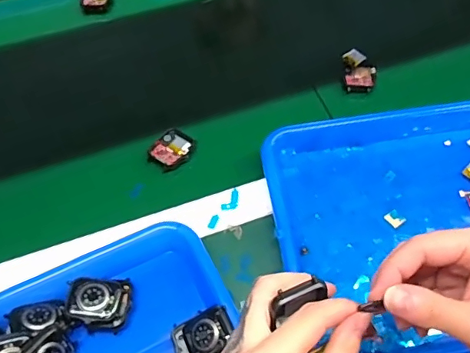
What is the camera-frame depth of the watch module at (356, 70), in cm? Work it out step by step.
Edges: (353, 48), (353, 93)
Physical span across the line of sight ≈ 5.2 cm
Span in pixels = 93 - 48 = 45 px
Focal length ≈ 480 px
Depth = focal length × physical span / span in pixels = 480 × 5.2 / 45 = 55.5 cm
